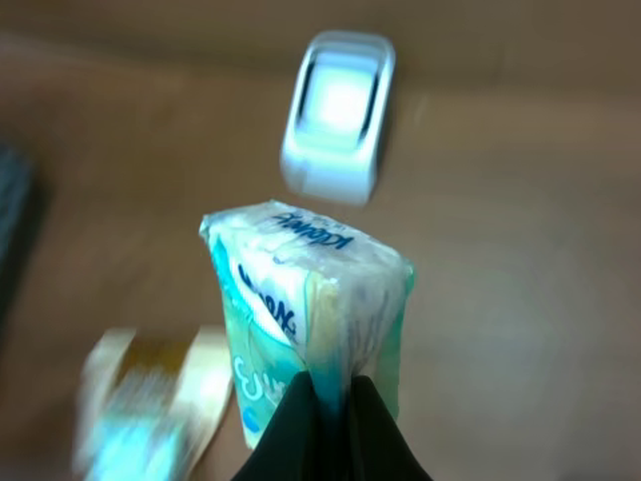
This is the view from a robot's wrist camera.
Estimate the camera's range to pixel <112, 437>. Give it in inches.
14.8 inches
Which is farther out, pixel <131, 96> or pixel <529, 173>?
Pixel <131, 96>
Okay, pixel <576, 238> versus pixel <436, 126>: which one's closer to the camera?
Pixel <576, 238>
